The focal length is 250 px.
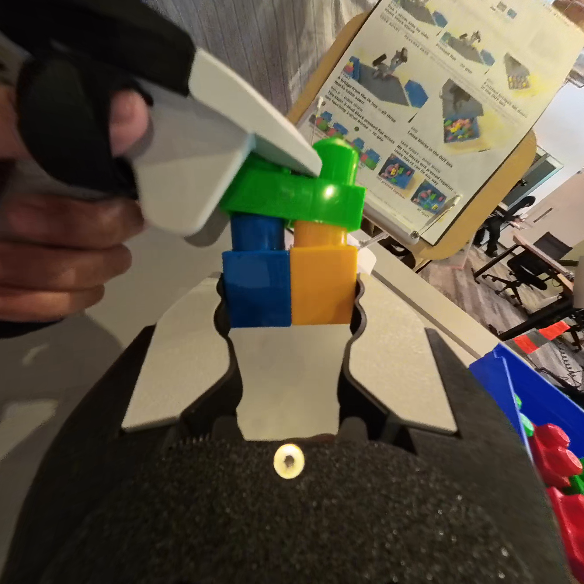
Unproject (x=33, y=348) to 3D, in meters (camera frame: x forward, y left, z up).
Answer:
(0.178, 0.188, -0.041)

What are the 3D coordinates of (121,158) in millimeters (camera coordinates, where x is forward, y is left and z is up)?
(84, 59, 46)

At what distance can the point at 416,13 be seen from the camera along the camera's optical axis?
1.153 ft

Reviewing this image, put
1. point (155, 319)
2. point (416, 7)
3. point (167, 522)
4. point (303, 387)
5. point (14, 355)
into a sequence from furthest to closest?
point (416, 7), point (303, 387), point (155, 319), point (14, 355), point (167, 522)

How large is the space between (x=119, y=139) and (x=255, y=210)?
5.1 cm

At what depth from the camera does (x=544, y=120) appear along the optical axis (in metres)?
4.334

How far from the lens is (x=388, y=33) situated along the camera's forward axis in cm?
35.2

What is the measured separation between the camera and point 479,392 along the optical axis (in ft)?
0.220

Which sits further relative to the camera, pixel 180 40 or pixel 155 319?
pixel 155 319

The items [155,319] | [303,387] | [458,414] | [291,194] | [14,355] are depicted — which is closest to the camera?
[458,414]

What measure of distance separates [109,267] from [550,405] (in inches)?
20.04

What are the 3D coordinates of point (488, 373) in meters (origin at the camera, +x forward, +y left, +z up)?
(0.309, -0.248, -0.103)

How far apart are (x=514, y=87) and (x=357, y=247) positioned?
32.6cm

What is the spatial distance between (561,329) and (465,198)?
1.528 meters

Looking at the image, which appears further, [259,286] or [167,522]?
[259,286]

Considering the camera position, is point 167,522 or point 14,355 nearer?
point 167,522

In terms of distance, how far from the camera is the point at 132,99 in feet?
0.246

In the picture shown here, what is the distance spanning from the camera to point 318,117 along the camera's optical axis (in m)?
0.374

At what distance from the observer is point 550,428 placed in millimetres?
301

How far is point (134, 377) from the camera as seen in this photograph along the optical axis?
2.76 inches

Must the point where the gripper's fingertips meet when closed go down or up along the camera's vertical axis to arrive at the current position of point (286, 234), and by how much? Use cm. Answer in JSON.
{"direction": "up", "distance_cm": 9.8}

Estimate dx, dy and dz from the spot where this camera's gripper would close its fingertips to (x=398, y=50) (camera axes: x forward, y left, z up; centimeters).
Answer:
(21.0, -15.5, 33.9)

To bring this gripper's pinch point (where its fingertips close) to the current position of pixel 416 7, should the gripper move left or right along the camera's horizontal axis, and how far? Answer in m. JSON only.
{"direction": "right", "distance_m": 0.179}

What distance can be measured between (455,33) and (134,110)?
508 millimetres

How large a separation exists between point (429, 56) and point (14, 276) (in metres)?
0.521

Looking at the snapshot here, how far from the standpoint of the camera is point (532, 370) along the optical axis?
0.326m

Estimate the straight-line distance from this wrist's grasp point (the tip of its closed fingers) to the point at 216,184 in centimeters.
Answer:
6.8
